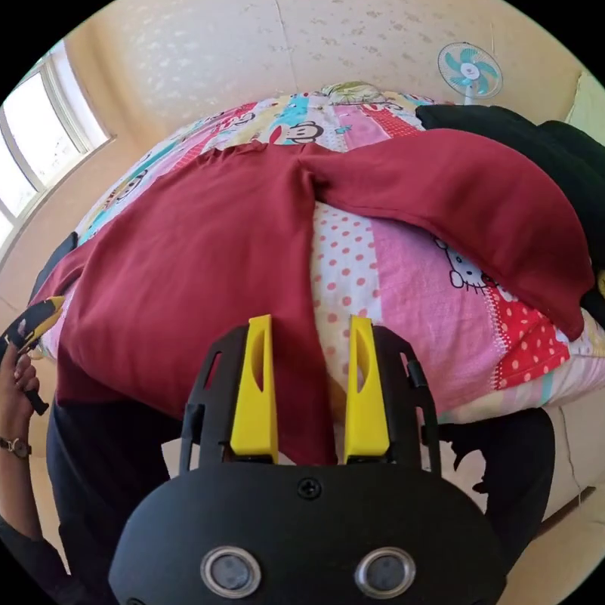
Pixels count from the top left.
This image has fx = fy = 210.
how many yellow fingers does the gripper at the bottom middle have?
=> two
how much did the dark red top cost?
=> can't tell from the photo
depth of the surface at x=425, y=285
In cm, please. Reply in plain English.
=> The depth is 18.6 cm.
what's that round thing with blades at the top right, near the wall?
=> it's an electric fan with teal blades.
